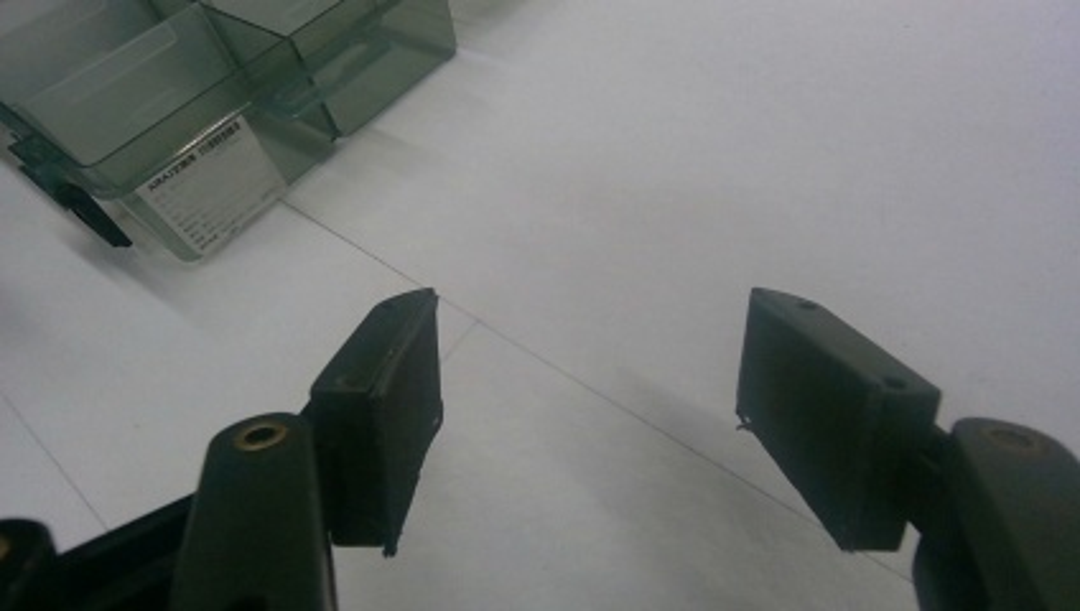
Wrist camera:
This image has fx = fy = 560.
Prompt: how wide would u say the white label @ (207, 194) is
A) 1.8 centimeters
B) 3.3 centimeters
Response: B

